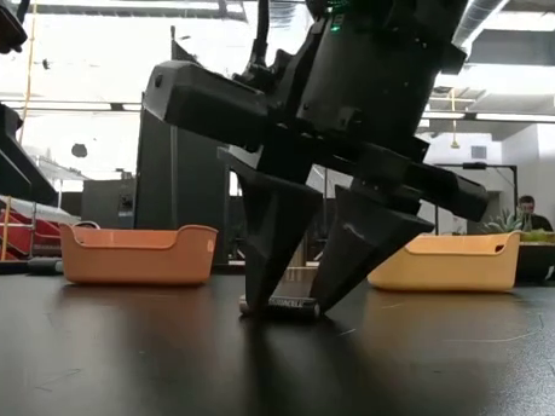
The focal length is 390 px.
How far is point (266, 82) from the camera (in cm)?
20.8
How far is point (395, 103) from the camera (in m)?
0.17
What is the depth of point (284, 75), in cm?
19.9
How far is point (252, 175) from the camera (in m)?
0.15
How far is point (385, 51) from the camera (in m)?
0.16
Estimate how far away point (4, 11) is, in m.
0.24
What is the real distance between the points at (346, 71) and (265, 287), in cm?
10.2
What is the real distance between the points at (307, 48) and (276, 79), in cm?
2.3
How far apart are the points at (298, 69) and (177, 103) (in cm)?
8.7
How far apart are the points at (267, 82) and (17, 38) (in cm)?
19.4
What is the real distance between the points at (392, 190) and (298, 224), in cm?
6.8
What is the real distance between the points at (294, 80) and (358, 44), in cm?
4.0
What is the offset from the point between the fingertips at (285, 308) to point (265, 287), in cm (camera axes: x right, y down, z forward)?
-0.9, -1.6, -2.7
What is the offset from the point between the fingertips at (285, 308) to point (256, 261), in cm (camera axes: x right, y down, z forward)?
-1.3, -2.8, -2.7
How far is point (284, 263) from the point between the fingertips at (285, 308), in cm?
4.5
